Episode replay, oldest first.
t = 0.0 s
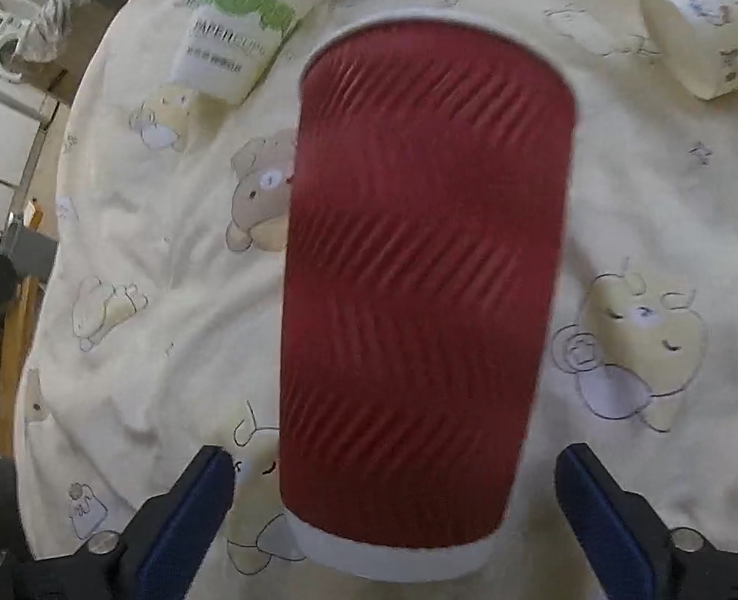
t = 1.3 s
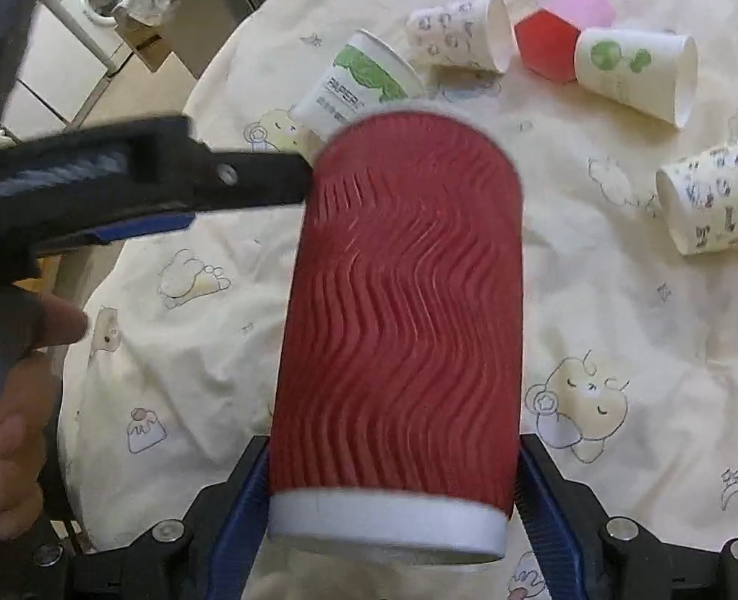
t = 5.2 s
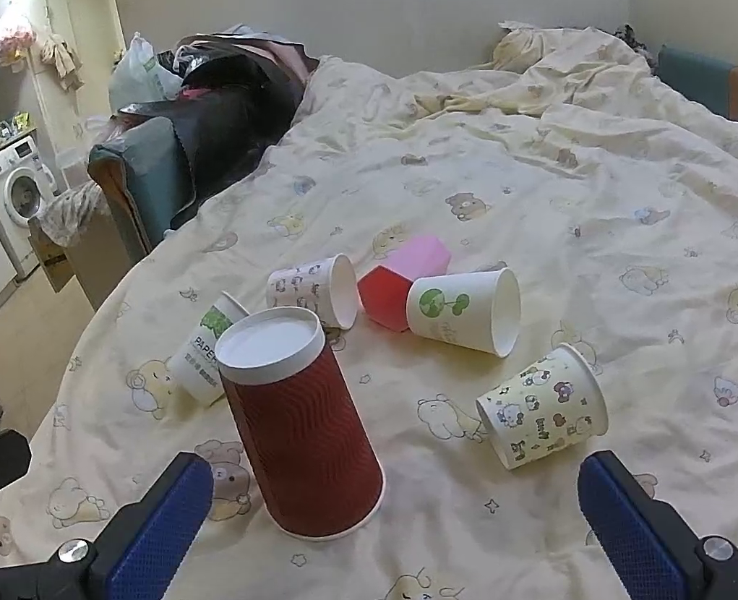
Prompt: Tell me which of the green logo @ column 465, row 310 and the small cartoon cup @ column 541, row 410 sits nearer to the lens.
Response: The small cartoon cup.

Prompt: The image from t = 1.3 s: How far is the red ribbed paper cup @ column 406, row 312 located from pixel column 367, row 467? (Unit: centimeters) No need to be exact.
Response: 3 centimeters.

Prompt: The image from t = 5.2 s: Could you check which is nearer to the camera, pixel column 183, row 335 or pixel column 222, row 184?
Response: Pixel column 183, row 335.

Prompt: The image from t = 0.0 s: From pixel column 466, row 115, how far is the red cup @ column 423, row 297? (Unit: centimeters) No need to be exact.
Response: 4 centimeters.

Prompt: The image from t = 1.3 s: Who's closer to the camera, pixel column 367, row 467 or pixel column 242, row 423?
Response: Pixel column 367, row 467.

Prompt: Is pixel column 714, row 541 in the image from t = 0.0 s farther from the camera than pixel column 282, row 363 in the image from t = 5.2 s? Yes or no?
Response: No.

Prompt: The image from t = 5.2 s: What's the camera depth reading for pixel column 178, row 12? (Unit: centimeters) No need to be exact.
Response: 138 centimeters.

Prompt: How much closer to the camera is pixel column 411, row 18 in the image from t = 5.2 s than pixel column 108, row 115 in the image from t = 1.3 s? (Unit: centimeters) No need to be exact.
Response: 45 centimeters.

